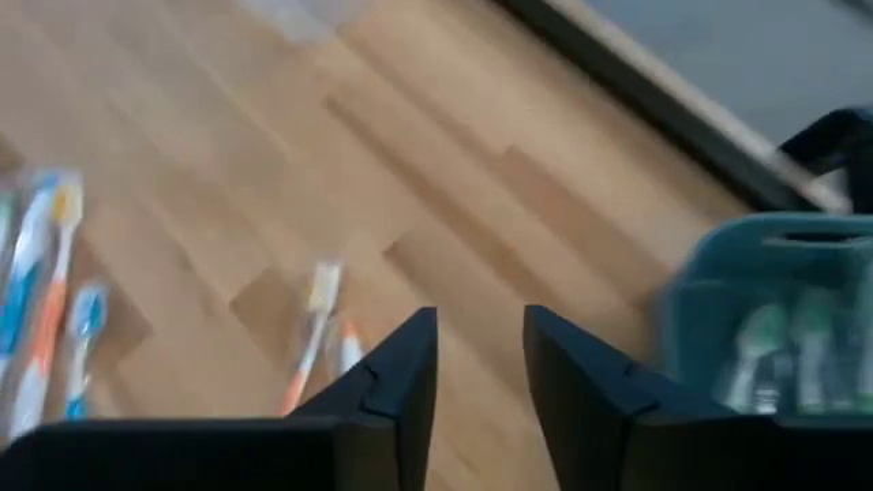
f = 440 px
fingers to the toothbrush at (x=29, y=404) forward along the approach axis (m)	0.114
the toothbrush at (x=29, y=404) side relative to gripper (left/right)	left
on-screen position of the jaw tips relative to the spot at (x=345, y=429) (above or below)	above
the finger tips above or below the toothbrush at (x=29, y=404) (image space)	above
